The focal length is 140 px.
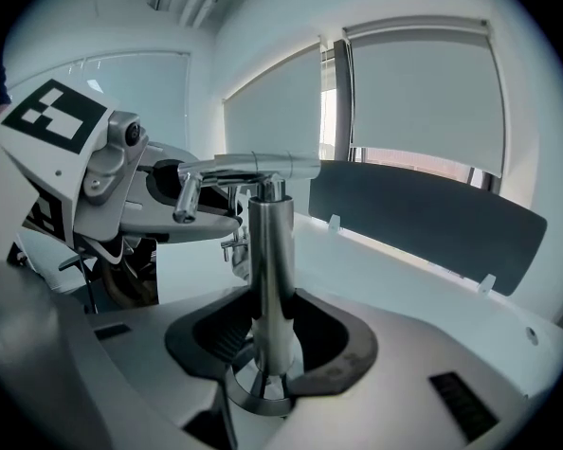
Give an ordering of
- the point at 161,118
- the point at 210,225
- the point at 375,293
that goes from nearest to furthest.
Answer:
1. the point at 210,225
2. the point at 375,293
3. the point at 161,118

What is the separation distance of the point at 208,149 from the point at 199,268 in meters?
1.477

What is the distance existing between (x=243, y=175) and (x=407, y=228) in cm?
47.8

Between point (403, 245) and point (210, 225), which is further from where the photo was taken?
point (403, 245)

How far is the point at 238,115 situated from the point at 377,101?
112.9 centimetres

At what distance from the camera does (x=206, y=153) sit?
1.322 m

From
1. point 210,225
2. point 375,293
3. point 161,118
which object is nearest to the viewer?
point 210,225

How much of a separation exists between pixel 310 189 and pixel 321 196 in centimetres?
5.8

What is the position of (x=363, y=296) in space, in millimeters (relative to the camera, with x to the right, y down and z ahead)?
(175, 152, 266)

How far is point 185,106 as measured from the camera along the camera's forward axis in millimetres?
1001

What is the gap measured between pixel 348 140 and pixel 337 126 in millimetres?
100

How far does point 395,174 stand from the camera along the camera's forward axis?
333 millimetres

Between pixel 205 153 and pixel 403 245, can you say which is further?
pixel 205 153

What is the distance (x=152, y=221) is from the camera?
0.076 metres

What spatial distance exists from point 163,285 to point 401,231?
2.128 feet

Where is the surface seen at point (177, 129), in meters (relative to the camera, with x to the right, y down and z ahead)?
(-1.029, -0.949, 1.059)

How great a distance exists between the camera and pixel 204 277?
0.303 metres

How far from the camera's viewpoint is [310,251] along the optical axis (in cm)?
42.4

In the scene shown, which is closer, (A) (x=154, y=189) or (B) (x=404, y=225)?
(A) (x=154, y=189)

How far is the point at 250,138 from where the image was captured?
1.040 m

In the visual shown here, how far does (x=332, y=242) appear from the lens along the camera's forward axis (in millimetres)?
471

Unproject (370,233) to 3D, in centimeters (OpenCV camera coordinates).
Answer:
(29.9, 3.0, 44.1)

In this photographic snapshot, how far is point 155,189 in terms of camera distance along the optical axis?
0.085 m
